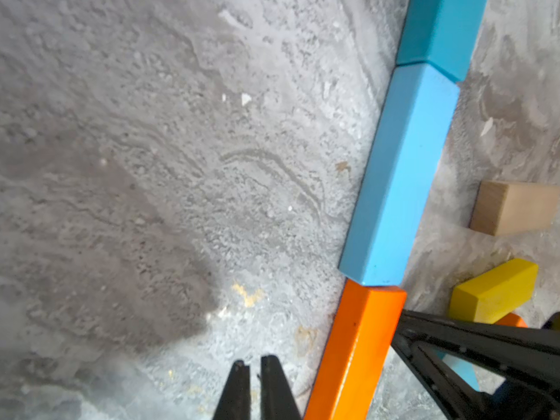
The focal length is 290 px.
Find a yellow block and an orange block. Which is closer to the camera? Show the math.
Yellow block: pixel (495, 291), depth ≈ 19.2 cm
Orange block: pixel (356, 365), depth ≈ 13.2 cm
Depths: 13.2 < 19.2
Answer: orange block
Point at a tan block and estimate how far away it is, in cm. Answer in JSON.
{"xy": [515, 207], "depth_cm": 17.7}
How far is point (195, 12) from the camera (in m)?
0.081
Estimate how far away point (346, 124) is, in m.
0.116
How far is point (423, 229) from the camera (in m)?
0.161
